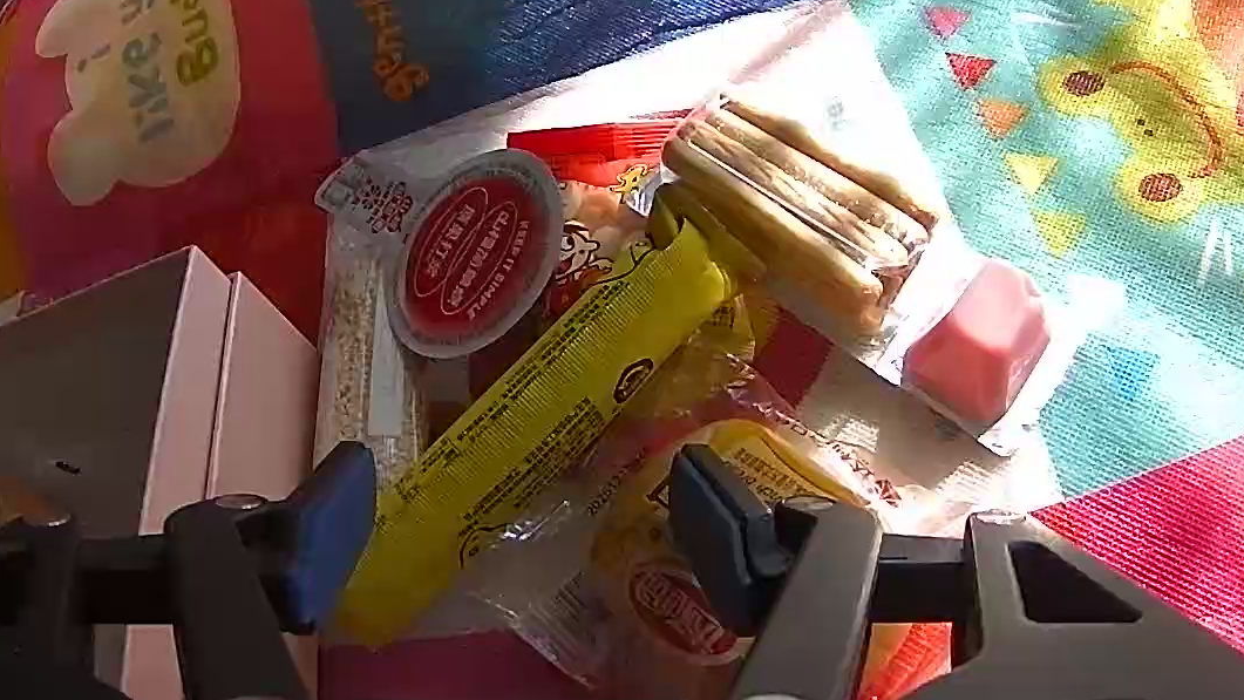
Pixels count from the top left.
A guess about which side of the long yellow packet seen at (550,414) the pink wrapped sweet is on turned out correct. Which side was guessed, right or left?
right
In top-left-origin pixel coordinates, is the y of the long yellow packet seen at (550,414) minus the y of the round red-lidded cup positive or negative?
positive
Pick the item nearer the photo's left edge: the pink wrapped sweet or the round red-lidded cup?
the round red-lidded cup
